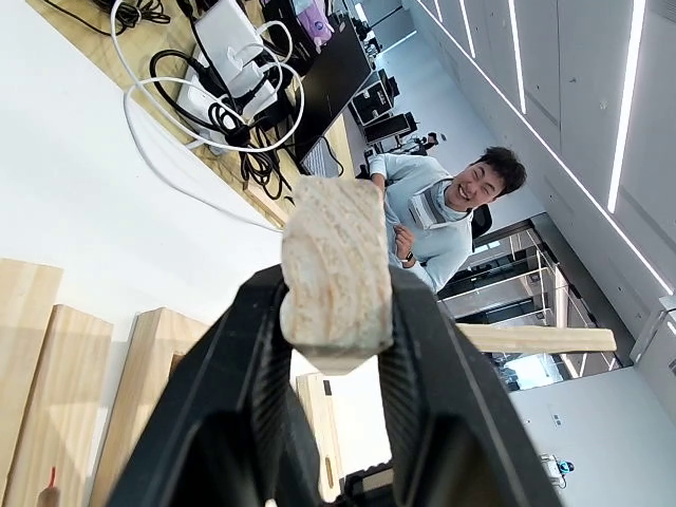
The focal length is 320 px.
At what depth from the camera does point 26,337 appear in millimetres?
176

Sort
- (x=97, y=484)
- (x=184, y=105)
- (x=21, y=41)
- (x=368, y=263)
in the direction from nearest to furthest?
(x=368, y=263)
(x=97, y=484)
(x=21, y=41)
(x=184, y=105)

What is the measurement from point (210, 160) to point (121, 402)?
34.0 cm

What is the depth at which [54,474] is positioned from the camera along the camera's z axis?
162 millimetres

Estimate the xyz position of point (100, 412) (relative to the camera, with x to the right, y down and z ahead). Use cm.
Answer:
(-15.7, 10.0, 21.3)

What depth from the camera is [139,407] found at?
8.32 inches

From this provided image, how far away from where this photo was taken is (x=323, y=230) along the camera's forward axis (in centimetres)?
7.5

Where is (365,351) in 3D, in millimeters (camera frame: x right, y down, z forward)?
(6, 18, 66)

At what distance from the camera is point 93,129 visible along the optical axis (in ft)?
0.965

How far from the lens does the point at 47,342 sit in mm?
184

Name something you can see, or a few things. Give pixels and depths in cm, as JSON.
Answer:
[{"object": "leg", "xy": [333, 269], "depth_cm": 7.0}]

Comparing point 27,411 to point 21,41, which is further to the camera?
point 21,41

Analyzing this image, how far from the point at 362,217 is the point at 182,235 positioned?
314mm

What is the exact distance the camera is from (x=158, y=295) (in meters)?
0.287

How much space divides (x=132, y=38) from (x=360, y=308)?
510 mm

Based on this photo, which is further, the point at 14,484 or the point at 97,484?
the point at 97,484

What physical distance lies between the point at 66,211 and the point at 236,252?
7.24 inches

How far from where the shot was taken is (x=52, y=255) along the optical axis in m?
0.226
